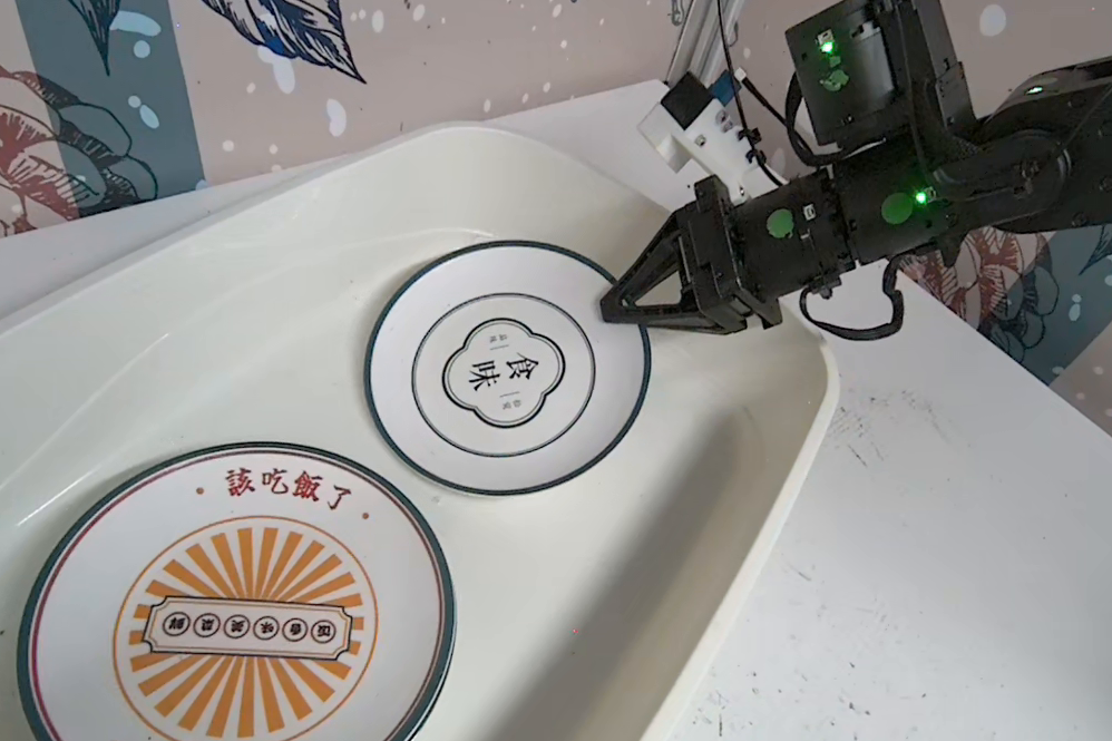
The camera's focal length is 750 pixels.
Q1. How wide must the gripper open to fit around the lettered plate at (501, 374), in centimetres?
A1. 19.0cm

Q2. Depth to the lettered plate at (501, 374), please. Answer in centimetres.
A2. 50.3cm

